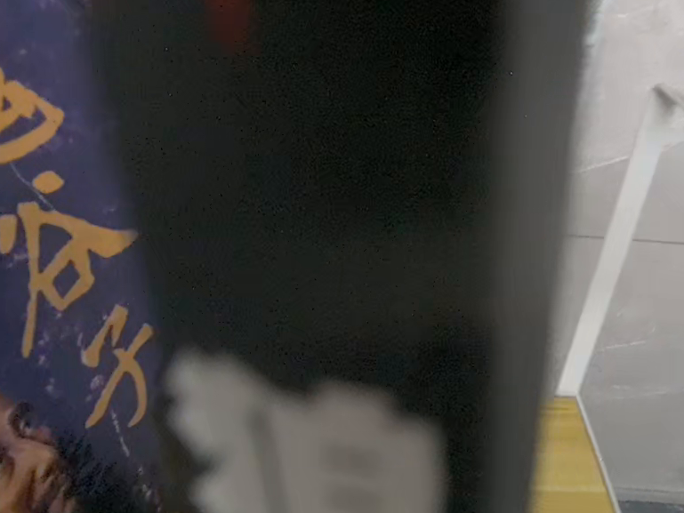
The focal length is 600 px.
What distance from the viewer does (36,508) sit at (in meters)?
0.16

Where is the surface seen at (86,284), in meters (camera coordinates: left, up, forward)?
(0.072, -0.008, 0.180)

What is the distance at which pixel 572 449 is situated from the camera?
0.884 ft

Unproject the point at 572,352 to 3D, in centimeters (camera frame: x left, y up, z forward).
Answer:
(-11.5, -4.5, 28.6)

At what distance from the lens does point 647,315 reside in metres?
0.43

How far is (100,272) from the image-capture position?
185 mm

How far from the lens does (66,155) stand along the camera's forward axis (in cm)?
17.5

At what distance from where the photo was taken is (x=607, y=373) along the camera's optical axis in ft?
1.50

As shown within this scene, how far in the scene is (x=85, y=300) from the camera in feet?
0.59

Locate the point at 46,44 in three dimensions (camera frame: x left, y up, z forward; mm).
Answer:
(77, 52, 170)

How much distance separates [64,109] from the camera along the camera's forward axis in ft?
0.57

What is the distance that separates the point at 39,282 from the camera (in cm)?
16.6
